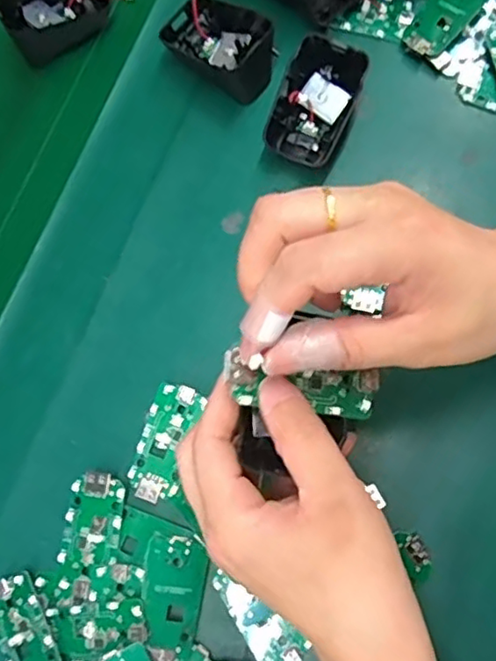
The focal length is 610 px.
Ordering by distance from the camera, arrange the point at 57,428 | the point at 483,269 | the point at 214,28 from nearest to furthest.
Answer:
1. the point at 483,269
2. the point at 57,428
3. the point at 214,28

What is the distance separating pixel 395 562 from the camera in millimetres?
215

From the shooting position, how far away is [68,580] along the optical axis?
32.6 centimetres

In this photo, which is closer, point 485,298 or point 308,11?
point 485,298

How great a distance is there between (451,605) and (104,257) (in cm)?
27.5

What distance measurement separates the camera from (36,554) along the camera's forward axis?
334mm

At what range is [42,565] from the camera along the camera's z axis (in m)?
0.332

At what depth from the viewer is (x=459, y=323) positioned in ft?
0.709

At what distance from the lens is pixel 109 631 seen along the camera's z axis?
1.018ft

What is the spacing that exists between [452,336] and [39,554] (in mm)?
250

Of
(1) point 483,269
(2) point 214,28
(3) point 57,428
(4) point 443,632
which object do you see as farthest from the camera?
(2) point 214,28

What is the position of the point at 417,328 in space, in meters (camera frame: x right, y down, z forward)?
(0.061, 0.000, 0.217)

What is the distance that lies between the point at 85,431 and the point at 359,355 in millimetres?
191

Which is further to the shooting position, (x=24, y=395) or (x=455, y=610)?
(x=24, y=395)

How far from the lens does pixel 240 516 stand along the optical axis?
0.720 feet

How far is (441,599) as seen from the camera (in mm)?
303

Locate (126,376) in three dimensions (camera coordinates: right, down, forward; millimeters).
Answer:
(-69, 27, 357)

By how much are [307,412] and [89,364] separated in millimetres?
175

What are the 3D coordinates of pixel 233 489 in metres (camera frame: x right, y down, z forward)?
(-0.005, 0.060, 0.227)

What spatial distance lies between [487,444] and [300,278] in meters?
0.181

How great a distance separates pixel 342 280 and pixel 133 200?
21.6 cm

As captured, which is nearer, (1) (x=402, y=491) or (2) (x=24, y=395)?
(1) (x=402, y=491)

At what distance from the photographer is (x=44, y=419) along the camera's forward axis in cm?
35.9
